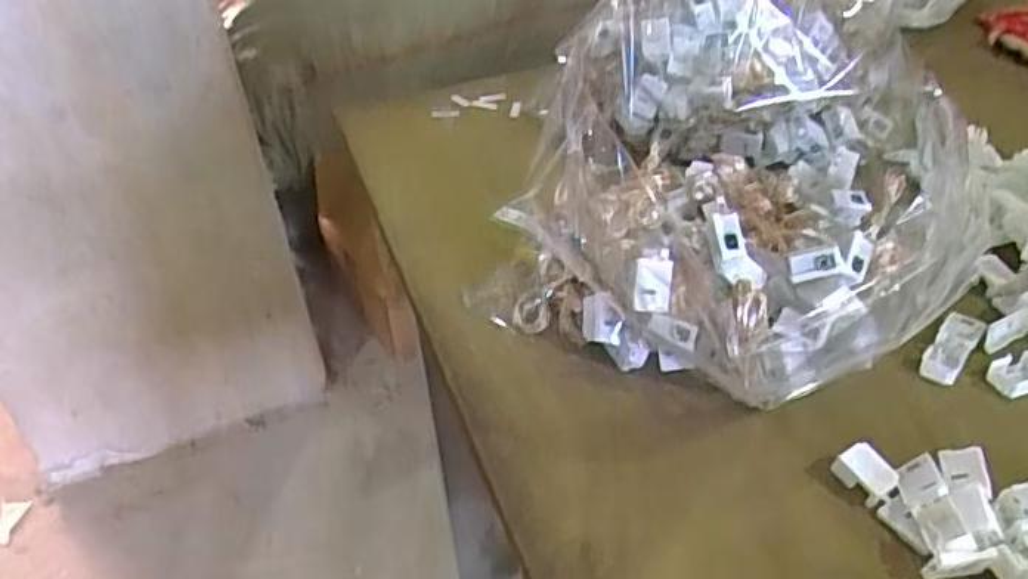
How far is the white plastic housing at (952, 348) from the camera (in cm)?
45.4
